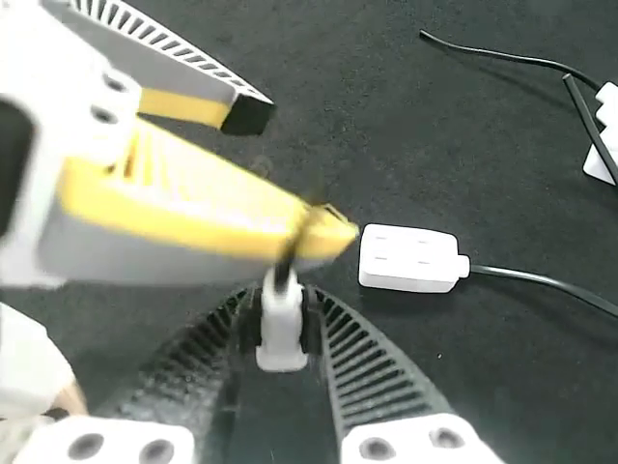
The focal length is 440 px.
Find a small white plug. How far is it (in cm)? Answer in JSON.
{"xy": [280, 353], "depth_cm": 12.1}
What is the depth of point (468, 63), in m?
0.307
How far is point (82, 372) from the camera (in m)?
0.219
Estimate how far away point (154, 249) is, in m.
0.080
